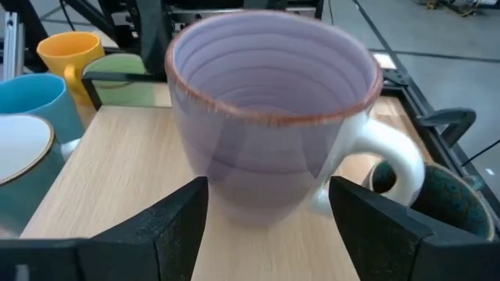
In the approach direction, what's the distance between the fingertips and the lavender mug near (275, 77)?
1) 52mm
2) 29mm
1
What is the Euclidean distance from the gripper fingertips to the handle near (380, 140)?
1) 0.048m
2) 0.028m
1
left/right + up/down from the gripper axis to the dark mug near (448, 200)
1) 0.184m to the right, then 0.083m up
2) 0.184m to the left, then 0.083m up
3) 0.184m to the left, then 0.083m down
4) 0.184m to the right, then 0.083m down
4
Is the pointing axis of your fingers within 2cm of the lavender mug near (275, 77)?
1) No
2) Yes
1
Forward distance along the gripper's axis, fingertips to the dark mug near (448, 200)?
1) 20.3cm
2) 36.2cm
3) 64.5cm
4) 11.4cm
4
